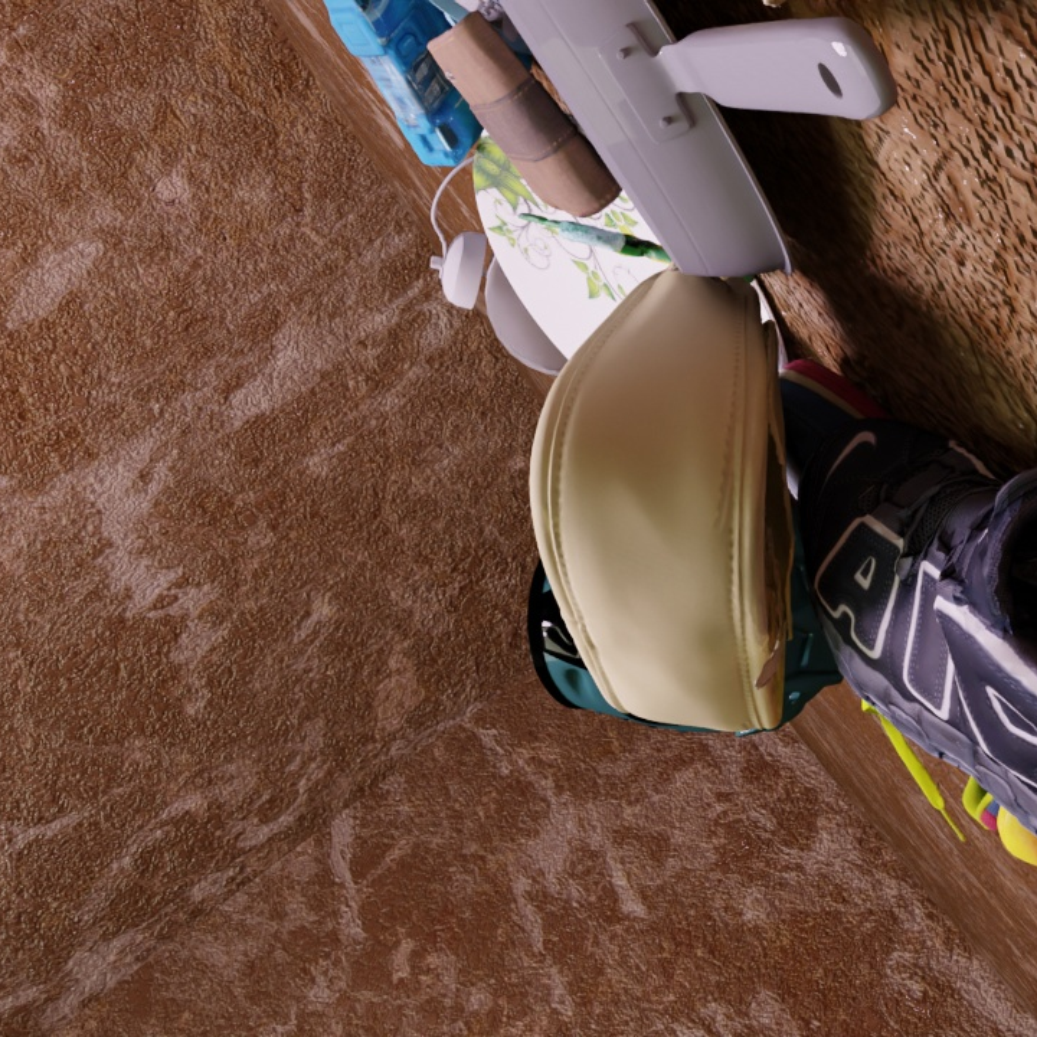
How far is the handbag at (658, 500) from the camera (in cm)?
57.5
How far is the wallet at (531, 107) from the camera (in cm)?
61.4
